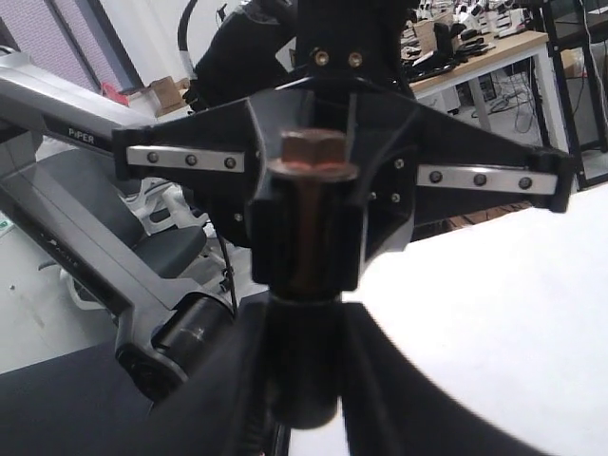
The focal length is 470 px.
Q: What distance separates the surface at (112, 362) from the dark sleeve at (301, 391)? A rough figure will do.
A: Just about 76 cm.
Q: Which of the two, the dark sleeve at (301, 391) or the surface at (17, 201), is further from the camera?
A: The surface at (17, 201) is farther.
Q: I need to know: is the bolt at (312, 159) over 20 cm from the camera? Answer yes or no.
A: No
